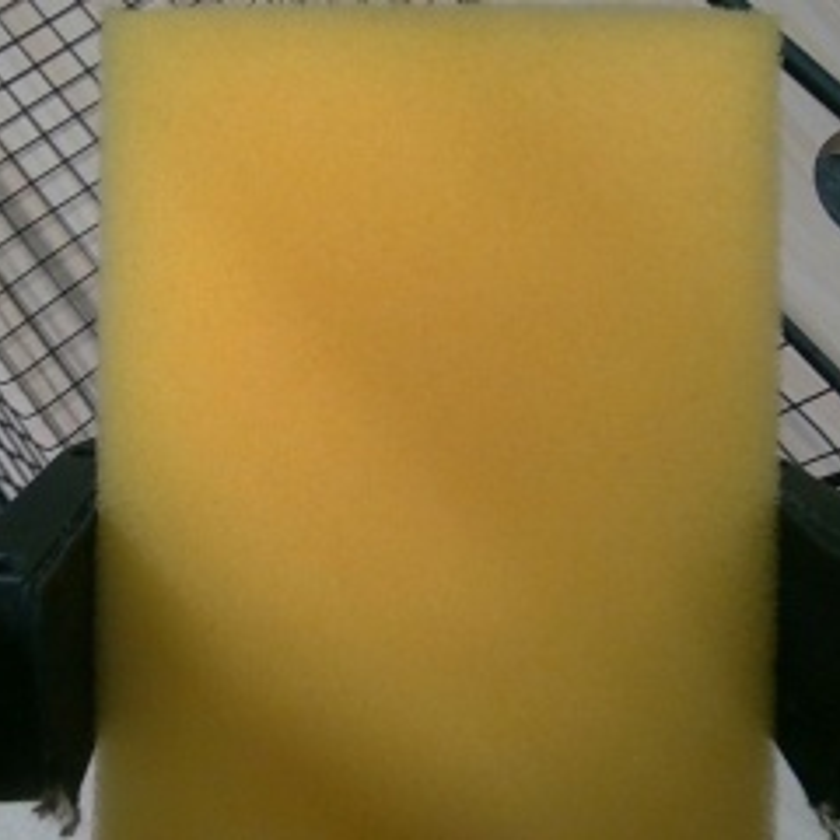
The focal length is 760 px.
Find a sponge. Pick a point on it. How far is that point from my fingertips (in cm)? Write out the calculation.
Where the fingertips would meet: pixel (398, 464), depth ≈ 11.2 cm
Sponge: pixel (439, 421), depth ≈ 7.1 cm
Ahead = object depth − fingertip depth = 7.1 − 11.2 = -4.1 cm
Right of the fingertips ≈ 0.1 cm
Down from the fingertips ≈ -0.6 cm
Distance = √(ahead² + right² + down²) = √((-4.1)² + 0.1² + (-0.6)²) = 4.1 cm
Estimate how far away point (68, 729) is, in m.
0.071
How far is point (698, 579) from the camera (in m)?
0.072
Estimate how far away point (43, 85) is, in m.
0.254
